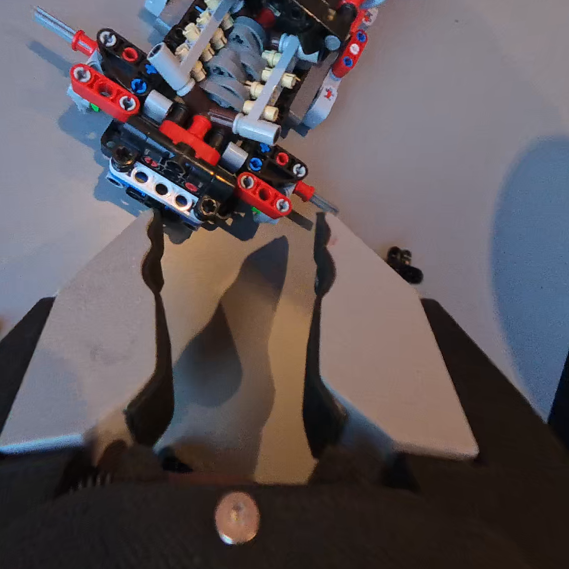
The half-built lego car @ (x=228, y=69) lies at a distance from the surface at (x=289, y=337) of about one hundred twelve millimetres.
The depth of the half-built lego car @ (x=228, y=69) is one hundred thirty-six millimetres.
The depth offset of the surface at (x=327, y=107) relative to the surface at (x=33, y=238) is thirty-seven millimetres.
Of the pair the surface at (x=240, y=352) and the surface at (x=230, y=182), the one farther out is the surface at (x=240, y=352).
From the camera, the surface at (x=289, y=337) is more distant than the surface at (x=243, y=183) by thirty-six millimetres.
